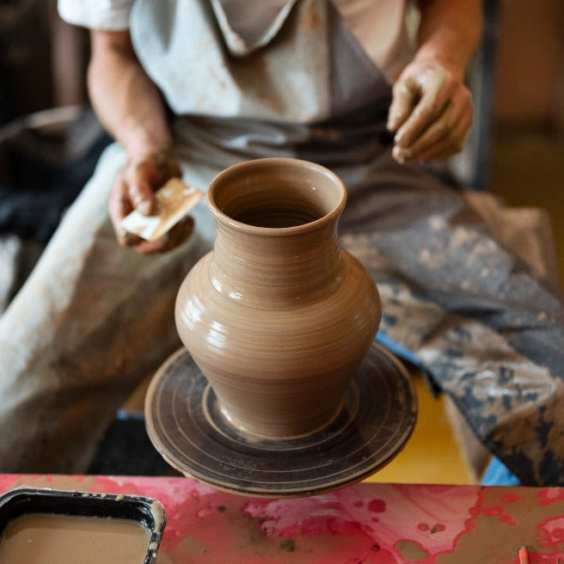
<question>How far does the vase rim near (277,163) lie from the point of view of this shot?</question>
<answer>41.0 inches</answer>
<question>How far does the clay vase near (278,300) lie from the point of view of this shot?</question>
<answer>38.9 inches</answer>
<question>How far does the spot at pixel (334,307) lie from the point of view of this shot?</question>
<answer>39.1 inches</answer>
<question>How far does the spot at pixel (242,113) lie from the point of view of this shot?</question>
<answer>51.2 inches</answer>
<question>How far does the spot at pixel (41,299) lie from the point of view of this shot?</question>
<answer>49.7 inches</answer>
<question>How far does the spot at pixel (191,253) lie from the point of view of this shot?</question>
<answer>53.0 inches</answer>
